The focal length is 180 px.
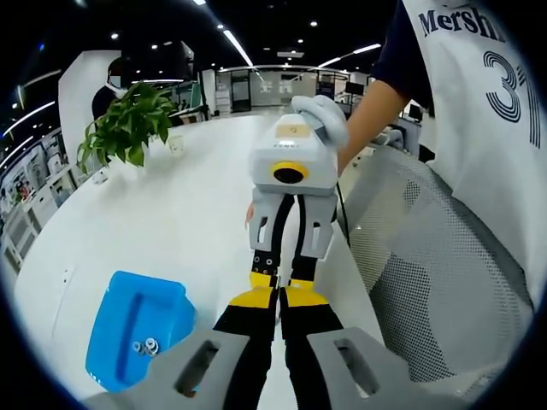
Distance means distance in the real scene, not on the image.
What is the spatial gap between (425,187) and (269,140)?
0.234 metres

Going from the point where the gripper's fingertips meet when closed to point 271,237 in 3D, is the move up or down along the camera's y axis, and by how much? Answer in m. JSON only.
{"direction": "up", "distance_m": 0.029}

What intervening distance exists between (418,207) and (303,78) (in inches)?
259.09

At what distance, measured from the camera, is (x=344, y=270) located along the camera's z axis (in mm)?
238

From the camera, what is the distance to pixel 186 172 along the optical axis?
1.711ft

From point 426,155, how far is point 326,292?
160.4 cm

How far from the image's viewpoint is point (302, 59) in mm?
4506

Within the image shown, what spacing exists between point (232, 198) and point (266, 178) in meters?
0.268

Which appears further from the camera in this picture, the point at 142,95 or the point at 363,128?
the point at 142,95

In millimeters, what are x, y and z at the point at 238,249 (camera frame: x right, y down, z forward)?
(-60, 69, 275)

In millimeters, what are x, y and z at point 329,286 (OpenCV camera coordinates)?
(72, 109, 218)

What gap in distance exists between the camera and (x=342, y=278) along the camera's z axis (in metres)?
0.228

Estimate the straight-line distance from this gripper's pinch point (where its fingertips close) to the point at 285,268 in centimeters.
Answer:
13.5

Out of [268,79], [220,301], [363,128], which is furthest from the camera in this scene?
[268,79]

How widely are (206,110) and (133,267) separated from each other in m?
1.741

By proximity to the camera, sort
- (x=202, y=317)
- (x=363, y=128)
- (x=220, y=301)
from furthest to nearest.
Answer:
(x=363, y=128)
(x=220, y=301)
(x=202, y=317)

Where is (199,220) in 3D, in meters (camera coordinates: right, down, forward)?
(-0.151, 0.029, 0.333)

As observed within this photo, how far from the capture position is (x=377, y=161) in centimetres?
27.2

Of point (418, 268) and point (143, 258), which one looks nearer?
point (418, 268)

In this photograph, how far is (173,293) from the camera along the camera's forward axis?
0.170m

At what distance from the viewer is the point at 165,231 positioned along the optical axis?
304 millimetres

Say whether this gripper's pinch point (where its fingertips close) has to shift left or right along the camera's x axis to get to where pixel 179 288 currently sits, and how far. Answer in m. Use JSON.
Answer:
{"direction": "left", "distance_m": 0.109}

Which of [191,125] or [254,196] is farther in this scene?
[191,125]

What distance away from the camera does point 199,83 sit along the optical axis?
4.352ft

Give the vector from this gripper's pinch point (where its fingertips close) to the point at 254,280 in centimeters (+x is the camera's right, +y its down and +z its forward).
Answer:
(-2.4, 1.2, 4.5)

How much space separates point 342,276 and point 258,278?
0.135 meters

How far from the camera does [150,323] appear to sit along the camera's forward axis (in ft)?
0.511
